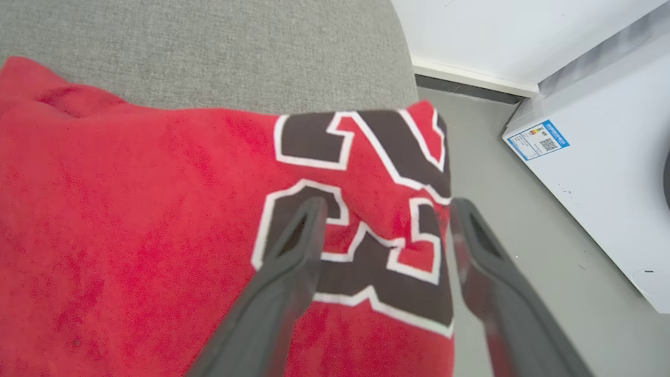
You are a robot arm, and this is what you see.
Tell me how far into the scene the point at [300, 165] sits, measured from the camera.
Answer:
0.153 m
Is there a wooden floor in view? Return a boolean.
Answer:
false
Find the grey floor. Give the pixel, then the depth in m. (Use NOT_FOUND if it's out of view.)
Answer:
[590, 319], 0.706 m
